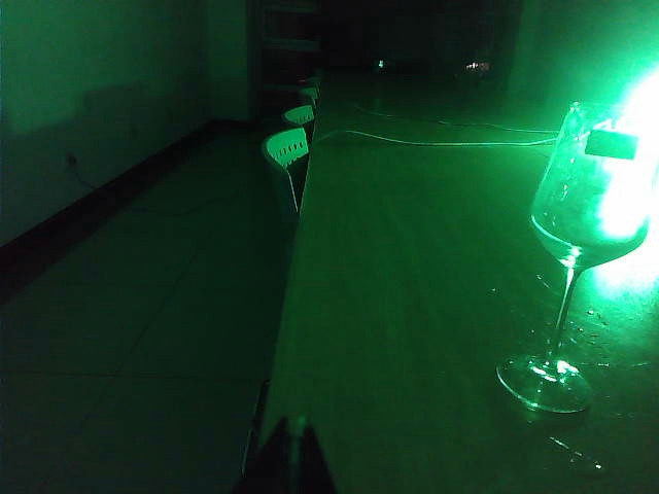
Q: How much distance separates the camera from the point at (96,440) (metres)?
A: 1.166 meters.
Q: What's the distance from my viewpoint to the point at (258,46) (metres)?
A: 4.199 meters.
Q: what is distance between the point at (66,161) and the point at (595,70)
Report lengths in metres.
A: 2.404 meters.
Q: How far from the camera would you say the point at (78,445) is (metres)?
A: 1.151 meters.
